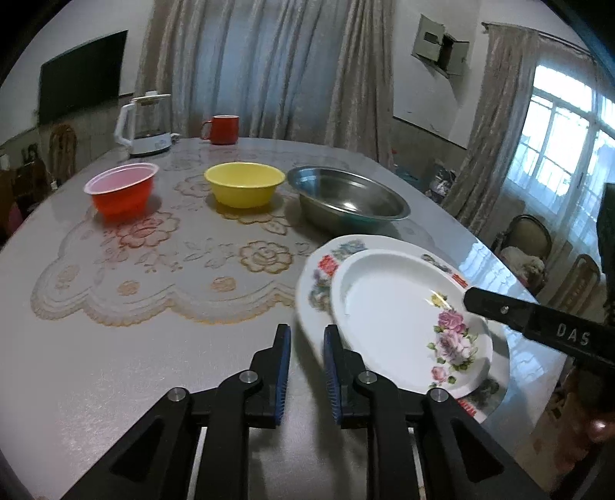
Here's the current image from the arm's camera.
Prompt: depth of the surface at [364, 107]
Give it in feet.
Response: 4.9 ft

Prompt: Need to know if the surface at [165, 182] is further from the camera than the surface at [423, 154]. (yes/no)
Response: no

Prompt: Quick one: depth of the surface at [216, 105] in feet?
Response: 4.5 ft

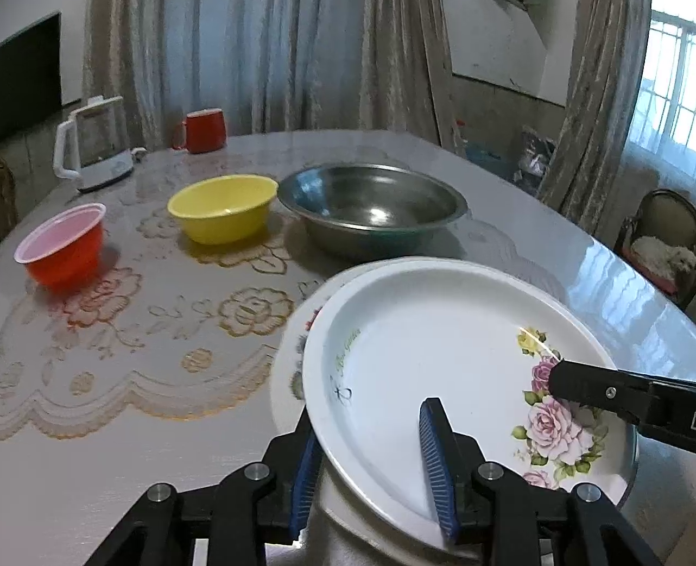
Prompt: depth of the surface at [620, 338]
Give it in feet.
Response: 0.8 ft

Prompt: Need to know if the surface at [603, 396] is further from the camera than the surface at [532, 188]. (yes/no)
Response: no

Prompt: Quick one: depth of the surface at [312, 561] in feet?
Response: 0.3 ft

